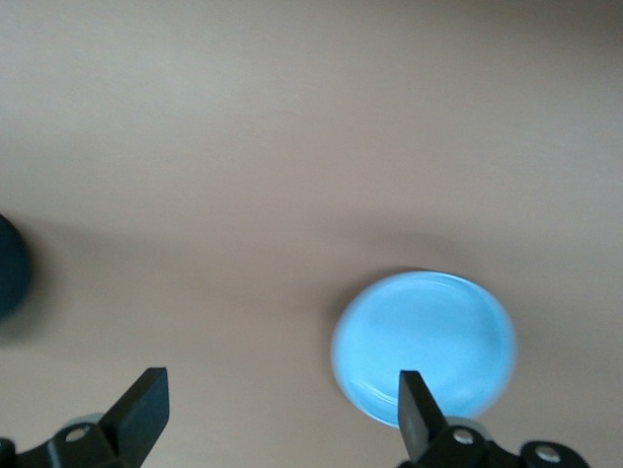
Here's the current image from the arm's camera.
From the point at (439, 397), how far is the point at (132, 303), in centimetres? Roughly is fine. 39 centimetres.
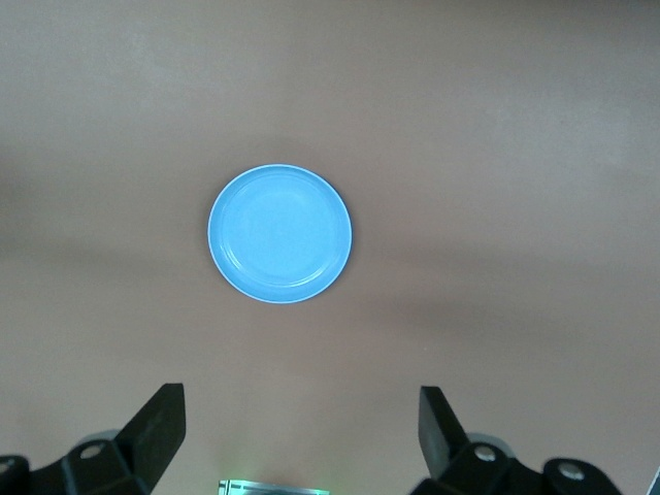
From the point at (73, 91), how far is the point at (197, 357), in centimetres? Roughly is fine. 41 centimetres.
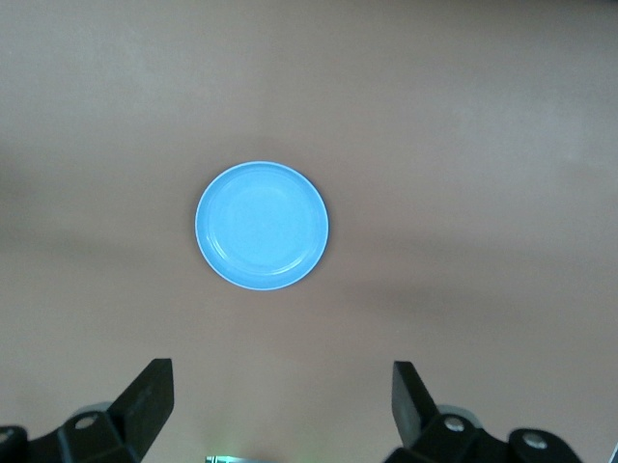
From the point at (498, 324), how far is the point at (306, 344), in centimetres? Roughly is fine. 33 centimetres.
